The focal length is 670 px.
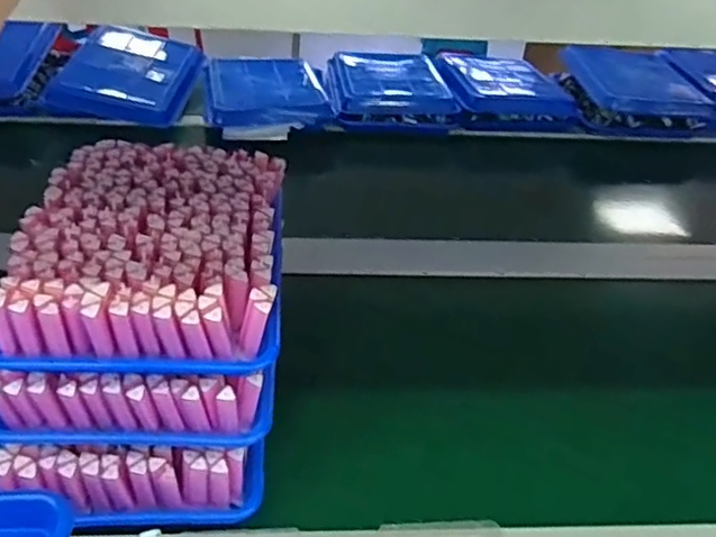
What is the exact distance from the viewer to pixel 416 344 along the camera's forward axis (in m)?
0.935

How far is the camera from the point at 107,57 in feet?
4.429

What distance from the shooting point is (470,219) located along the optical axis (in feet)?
4.823

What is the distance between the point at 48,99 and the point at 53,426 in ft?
3.132

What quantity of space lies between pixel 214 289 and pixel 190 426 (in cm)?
12.7

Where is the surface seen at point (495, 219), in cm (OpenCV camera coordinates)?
(29.8, -10.6, 145.7)

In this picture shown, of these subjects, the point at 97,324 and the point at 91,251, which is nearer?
the point at 97,324

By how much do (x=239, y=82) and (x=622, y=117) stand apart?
761mm

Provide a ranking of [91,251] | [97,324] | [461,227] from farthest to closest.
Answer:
1. [461,227]
2. [91,251]
3. [97,324]

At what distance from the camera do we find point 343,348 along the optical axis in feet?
3.073

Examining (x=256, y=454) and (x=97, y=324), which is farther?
(x=256, y=454)

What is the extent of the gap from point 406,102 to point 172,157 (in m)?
0.693

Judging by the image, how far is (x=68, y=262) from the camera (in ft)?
1.844

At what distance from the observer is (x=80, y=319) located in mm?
522

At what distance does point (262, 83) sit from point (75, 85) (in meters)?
0.376

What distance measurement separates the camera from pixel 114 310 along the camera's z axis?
0.520 meters

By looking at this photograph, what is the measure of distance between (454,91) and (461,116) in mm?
60

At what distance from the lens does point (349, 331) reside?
94.4cm

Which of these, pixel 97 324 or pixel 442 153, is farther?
pixel 442 153

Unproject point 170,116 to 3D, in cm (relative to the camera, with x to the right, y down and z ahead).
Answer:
(-36.7, -29.7, 129.3)

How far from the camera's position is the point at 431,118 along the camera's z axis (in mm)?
1319

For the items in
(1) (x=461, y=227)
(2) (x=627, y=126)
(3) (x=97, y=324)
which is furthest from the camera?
(1) (x=461, y=227)

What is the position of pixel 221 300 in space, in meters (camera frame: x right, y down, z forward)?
(-0.111, 0.026, 0.541)
